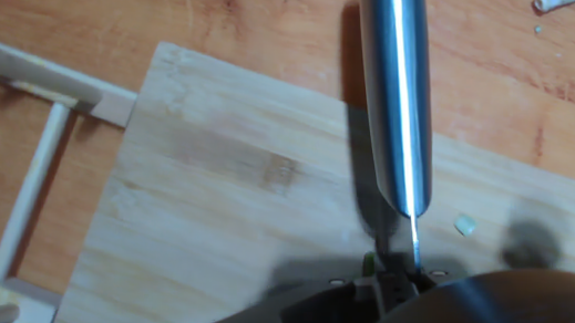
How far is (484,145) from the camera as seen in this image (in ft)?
0.85

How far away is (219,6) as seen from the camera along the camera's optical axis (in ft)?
0.92

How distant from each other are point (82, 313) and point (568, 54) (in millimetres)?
284

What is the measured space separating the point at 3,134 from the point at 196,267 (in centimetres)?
13.5

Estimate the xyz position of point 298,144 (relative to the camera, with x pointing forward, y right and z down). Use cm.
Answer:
(25.2, 0.6, -0.9)

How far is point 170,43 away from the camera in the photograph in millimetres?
261

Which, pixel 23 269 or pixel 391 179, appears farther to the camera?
pixel 23 269

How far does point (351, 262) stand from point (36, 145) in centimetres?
18.4

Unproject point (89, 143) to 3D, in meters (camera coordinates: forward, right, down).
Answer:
(0.282, -0.109, -0.010)

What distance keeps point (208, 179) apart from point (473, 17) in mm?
166

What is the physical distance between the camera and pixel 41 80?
217 millimetres

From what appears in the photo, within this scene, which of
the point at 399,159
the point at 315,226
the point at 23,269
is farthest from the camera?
the point at 23,269

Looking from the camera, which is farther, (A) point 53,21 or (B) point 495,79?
(A) point 53,21

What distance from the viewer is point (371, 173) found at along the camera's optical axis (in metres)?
0.25

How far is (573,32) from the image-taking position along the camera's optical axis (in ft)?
0.85

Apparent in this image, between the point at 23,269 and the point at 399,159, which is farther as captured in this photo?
the point at 23,269

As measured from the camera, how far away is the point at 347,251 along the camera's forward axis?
0.810 ft

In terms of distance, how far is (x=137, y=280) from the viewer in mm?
256

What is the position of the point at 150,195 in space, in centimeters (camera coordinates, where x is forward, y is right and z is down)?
(25.8, -6.9, 1.7)

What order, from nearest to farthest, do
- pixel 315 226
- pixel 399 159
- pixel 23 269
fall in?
pixel 399 159 < pixel 315 226 < pixel 23 269

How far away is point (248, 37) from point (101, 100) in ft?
0.28

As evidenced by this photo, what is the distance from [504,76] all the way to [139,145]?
19.5 cm

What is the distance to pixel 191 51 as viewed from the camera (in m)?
0.26
